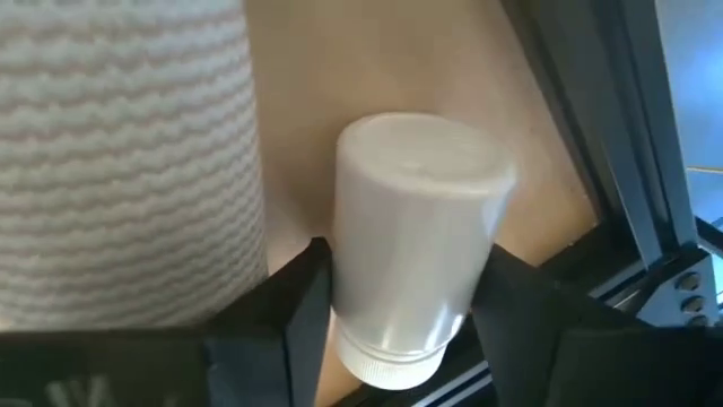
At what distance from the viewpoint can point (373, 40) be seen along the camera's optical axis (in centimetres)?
8.3

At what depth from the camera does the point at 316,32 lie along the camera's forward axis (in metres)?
0.08

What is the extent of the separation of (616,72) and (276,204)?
9.5 cm

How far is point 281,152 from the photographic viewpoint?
9.3 centimetres

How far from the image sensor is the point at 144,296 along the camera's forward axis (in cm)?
5.8

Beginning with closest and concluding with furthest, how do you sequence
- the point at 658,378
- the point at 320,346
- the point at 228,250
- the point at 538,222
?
the point at 658,378 < the point at 228,250 < the point at 320,346 < the point at 538,222

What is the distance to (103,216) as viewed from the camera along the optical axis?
0.05 metres

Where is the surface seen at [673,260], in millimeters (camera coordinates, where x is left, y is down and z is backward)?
(-121, 23, -139)

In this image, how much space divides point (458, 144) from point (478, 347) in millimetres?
103

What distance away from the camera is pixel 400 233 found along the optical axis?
7.4 cm

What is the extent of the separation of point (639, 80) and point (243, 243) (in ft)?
0.34

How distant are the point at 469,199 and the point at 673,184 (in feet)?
0.32

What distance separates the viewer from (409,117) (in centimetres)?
9.4

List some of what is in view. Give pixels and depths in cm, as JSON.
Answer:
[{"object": "white ribbed roll", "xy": [125, 159], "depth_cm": 4.9}, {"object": "white plastic bottle", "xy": [412, 242], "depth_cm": 7.4}]

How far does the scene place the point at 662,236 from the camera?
0.13m

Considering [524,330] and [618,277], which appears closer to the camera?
[524,330]

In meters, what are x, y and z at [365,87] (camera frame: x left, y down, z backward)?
(-0.001, -0.028, -0.089)

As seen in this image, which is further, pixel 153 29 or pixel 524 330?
pixel 524 330
